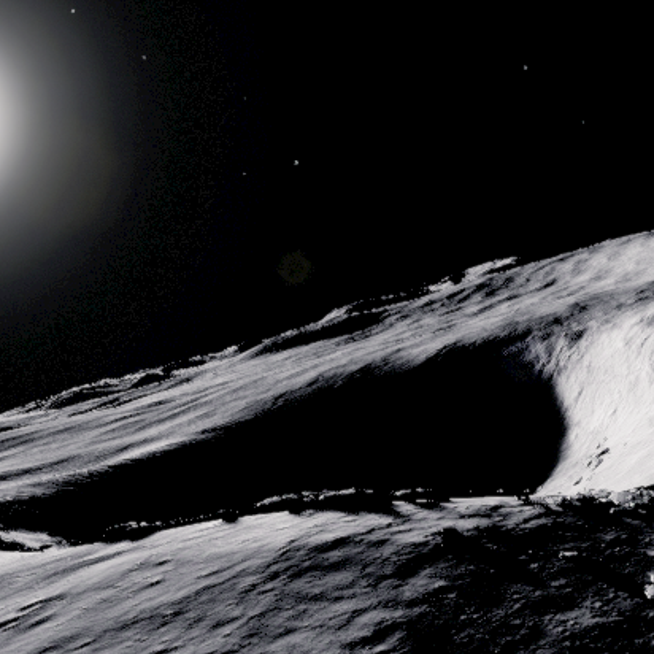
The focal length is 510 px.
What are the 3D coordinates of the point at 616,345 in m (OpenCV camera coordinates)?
(43.32, 2.76, 70.57)

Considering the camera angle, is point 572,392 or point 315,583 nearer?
point 315,583

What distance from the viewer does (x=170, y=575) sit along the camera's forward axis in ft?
55.3

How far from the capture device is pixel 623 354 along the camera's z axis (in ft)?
222

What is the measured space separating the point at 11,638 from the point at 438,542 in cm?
1216

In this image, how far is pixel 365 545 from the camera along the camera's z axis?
15.8 metres

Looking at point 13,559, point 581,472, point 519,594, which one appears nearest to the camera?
point 519,594

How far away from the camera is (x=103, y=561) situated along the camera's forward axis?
2020cm

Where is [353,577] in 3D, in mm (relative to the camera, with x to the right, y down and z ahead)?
(827, 6801, 14141)

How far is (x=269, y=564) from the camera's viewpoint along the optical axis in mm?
15730

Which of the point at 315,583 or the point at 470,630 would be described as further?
the point at 315,583

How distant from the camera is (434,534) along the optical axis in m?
16.0

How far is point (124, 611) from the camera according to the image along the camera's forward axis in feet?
50.0

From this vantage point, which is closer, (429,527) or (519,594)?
(519,594)

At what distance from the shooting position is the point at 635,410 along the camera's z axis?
57438mm

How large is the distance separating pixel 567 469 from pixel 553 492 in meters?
5.91

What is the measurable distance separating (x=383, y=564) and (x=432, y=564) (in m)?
1.41

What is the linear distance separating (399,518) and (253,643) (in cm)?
722

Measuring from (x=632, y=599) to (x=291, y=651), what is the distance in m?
8.07

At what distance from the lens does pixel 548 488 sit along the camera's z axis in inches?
2277

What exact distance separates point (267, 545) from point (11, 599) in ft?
29.6

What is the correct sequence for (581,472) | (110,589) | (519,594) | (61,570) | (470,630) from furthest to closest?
(581,472)
(61,570)
(110,589)
(519,594)
(470,630)

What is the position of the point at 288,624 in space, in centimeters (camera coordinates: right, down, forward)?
(-81, 703, 1254)
